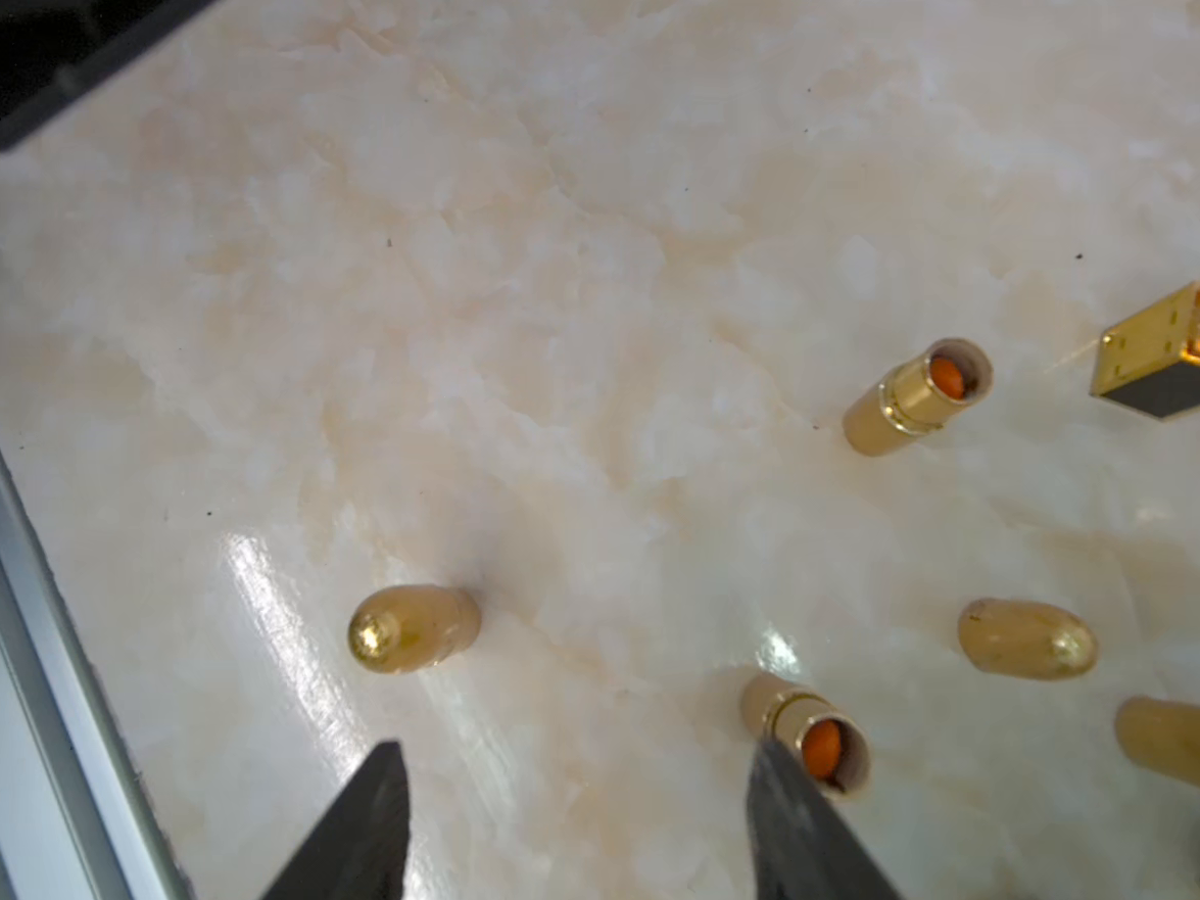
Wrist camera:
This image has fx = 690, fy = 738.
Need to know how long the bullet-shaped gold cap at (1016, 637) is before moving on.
36 mm
